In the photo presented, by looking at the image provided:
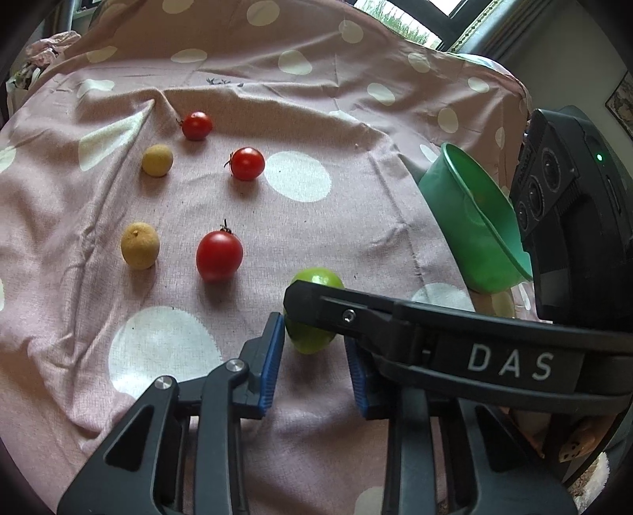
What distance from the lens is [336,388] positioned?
12.8cm

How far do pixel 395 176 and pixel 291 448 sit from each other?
257mm

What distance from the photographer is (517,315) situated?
27.6 cm

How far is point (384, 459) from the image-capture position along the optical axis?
0.350ft

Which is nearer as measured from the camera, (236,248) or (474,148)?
(236,248)

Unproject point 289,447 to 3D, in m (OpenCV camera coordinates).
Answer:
(-0.012, 0.082, 0.082)

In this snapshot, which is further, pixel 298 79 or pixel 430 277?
pixel 298 79

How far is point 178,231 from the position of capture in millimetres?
144

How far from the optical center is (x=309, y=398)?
11.5cm

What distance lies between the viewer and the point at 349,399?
10.8 centimetres

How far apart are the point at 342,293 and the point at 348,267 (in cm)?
9.4

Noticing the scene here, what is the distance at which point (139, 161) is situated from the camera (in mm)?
142

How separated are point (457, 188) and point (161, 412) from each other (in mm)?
254

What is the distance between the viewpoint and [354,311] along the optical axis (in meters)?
0.083

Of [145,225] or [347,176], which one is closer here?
[145,225]

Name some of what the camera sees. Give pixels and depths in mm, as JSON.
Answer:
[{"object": "green plastic bowl", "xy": [475, 222], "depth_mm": 184}]

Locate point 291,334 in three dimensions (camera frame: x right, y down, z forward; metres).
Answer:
(-0.013, 0.037, 0.116)
